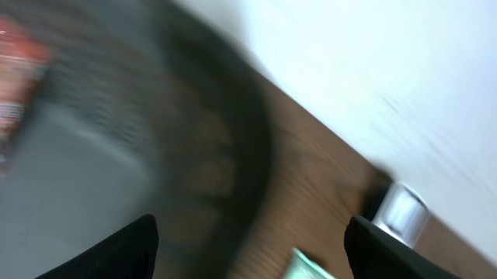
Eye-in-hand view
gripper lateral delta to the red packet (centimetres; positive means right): -17.4
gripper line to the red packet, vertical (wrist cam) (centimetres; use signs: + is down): -4.7
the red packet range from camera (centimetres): 19.4
